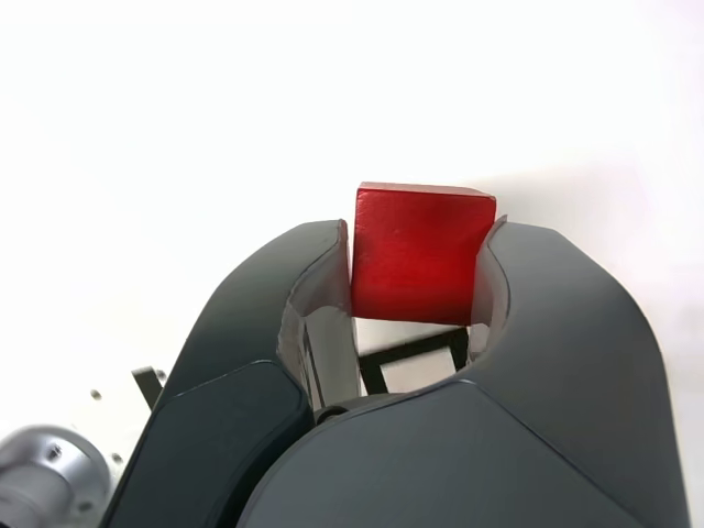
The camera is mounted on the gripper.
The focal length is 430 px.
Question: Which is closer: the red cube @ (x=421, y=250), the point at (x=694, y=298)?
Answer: the red cube @ (x=421, y=250)

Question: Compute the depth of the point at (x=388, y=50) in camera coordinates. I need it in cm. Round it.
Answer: approx. 30 centimetres

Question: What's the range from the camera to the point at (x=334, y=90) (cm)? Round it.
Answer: approx. 31 centimetres

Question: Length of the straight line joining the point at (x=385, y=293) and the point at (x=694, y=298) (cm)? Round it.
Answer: approx. 36 centimetres

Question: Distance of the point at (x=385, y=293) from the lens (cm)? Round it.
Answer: approx. 12 centimetres

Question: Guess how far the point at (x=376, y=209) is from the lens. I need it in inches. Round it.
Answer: approx. 5 inches

